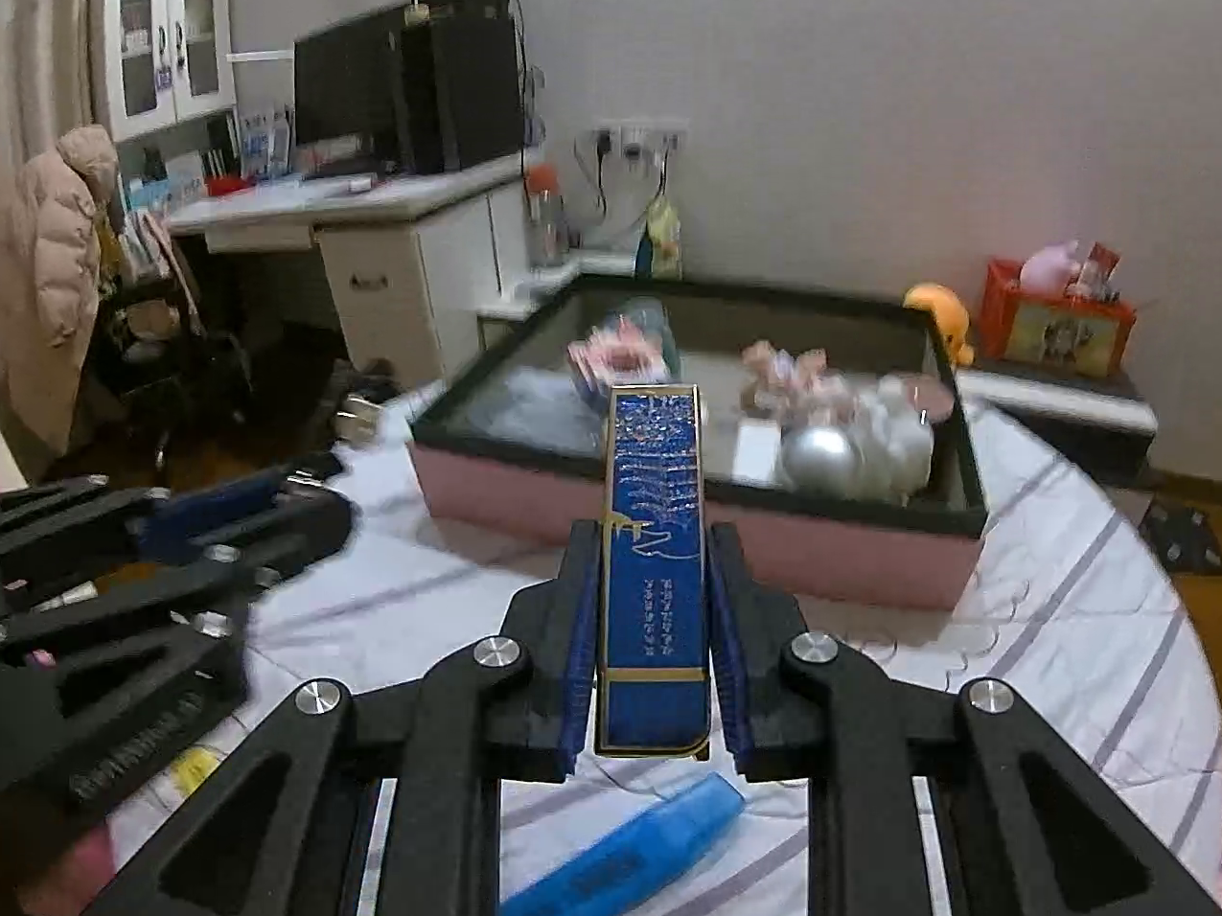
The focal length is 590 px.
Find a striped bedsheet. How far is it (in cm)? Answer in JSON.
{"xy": [996, 645], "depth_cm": 21.3}
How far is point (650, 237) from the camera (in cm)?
124.4
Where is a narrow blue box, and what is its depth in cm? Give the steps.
Location: (656, 551)
Endpoints: (601, 567), (704, 571)
Apparent size = sqrt((704 - 601)^2 + (571 - 567)^2) = 103 px
Real size ≈ 1.9 cm
Depth = focal length * real size / apparent size = 590 * 1.9 / 103 = 10.9 cm
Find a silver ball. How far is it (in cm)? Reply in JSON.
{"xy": [819, 458], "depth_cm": 24.5}
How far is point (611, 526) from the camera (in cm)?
11.0
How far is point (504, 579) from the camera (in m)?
0.27
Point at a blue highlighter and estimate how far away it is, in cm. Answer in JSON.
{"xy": [614, 865], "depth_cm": 14.2}
